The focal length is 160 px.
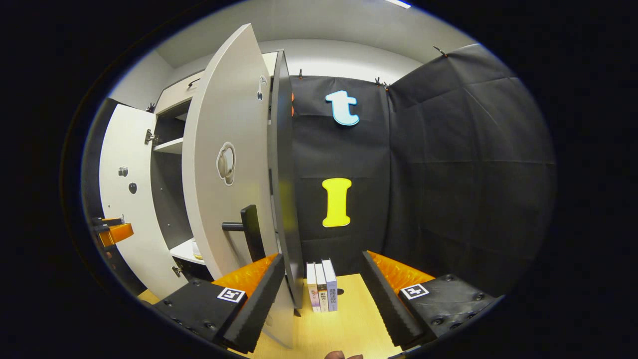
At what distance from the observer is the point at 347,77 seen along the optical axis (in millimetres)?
964

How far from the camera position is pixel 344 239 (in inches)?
38.12

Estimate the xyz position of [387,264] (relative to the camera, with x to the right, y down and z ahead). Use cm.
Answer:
(5.4, 7.4, 10.6)

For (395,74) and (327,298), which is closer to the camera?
(327,298)

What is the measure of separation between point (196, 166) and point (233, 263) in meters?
0.115

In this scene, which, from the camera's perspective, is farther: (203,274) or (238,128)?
(203,274)

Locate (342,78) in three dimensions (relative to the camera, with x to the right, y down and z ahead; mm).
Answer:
(169, -892, 949)

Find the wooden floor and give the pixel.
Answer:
(339, 324)

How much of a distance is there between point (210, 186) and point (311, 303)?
2.286 feet

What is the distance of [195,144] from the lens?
0.308ft

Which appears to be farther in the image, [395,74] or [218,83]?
[395,74]

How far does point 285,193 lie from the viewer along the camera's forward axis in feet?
1.358

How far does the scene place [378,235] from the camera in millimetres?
1011

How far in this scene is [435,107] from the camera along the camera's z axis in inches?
22.58

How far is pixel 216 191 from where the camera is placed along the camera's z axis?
126mm

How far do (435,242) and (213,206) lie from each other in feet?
2.877

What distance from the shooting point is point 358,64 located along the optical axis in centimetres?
97.4

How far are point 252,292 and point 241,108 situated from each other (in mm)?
236
